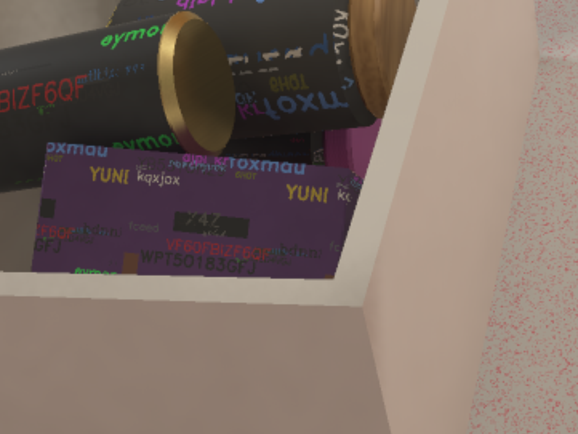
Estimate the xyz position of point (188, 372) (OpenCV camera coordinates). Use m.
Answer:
(-0.036, 0.056, 0.519)

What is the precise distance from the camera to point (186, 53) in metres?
0.61

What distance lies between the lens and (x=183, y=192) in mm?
594

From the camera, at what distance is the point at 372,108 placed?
66.8 cm

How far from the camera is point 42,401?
1.812ft

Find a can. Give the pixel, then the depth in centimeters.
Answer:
(87, 98), 61.2 centimeters

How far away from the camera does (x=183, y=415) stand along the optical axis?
537mm

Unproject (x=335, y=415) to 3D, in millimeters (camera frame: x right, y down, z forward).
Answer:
(16, 70, 516)

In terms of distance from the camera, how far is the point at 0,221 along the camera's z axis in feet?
2.45

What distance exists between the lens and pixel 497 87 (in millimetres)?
718

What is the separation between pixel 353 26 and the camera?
65.0 cm
